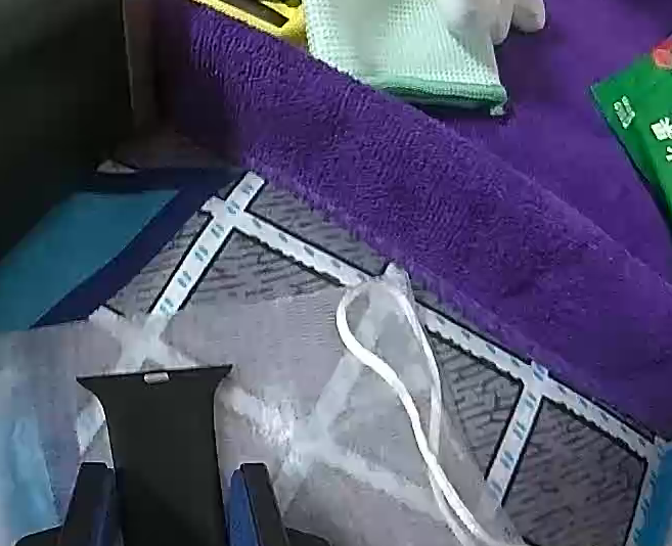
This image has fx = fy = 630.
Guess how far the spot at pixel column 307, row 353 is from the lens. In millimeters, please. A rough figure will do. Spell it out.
One hundred thirty-eight millimetres
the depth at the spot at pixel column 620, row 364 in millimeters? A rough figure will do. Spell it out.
One hundred thirty-seven millimetres
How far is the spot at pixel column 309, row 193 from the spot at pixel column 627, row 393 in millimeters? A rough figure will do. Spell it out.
Ninety-three millimetres
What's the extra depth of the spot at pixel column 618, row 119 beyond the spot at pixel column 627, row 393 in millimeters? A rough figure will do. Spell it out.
Sixty millimetres
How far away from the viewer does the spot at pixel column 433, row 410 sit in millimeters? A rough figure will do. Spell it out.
One hundred thirty-nine millimetres
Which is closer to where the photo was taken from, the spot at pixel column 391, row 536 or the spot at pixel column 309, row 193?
The spot at pixel column 391, row 536
